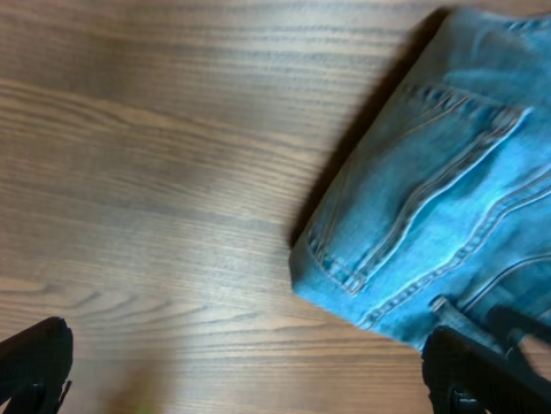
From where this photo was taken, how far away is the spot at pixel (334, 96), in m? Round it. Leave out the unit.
0.27
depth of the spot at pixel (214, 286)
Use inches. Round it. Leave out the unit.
13
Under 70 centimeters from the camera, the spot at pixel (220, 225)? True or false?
true
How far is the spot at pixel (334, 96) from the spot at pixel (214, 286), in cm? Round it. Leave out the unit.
19
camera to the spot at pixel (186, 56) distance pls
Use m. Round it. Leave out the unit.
0.25
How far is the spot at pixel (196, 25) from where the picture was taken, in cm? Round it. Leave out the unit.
24
